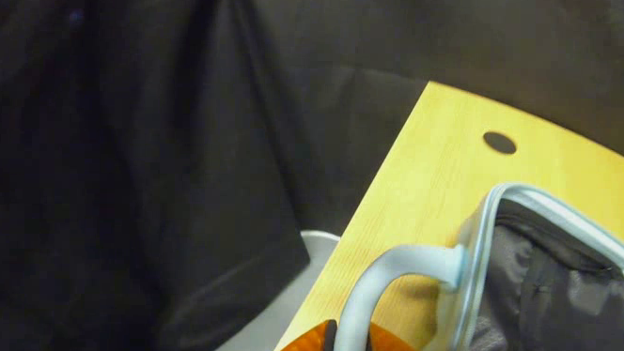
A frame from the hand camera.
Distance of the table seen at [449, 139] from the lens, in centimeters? 39cm
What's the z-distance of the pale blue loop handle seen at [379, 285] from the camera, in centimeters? 13cm
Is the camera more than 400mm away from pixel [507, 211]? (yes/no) no
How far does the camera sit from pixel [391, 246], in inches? 11in
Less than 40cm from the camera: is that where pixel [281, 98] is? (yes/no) no
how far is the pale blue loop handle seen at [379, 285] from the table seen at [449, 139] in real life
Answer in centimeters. 33cm
